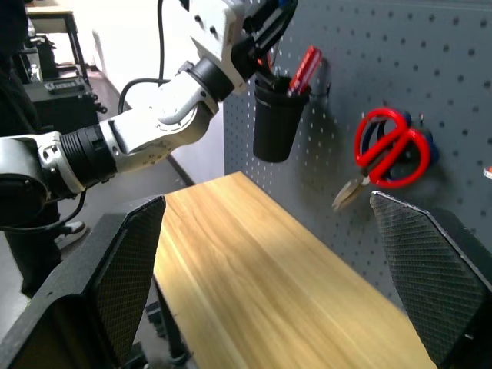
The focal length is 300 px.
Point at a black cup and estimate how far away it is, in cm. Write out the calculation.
Pixel: (272, 118)
Opposite edges: (255, 117), (298, 121)
Size in the image = √((298 − 255)² + (121 − 117)²) = 43 px
Actual size ≈ 6.4 cm
Depth = focal length × actual size / size in the image = 300 × 6.4 / 43 = 44.7 cm
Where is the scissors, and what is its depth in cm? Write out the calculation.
Pixel: (377, 159)
Opposite edges: (354, 156), (419, 177)
Size in the image = √((419 − 354)² + (177 − 156)²) = 68 px
Actual size ≈ 7.6 cm
Depth = focal length × actual size / size in the image = 300 × 7.6 / 68 = 33.5 cm
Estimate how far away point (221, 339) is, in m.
0.404
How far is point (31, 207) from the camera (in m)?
0.270
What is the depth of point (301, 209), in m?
0.611
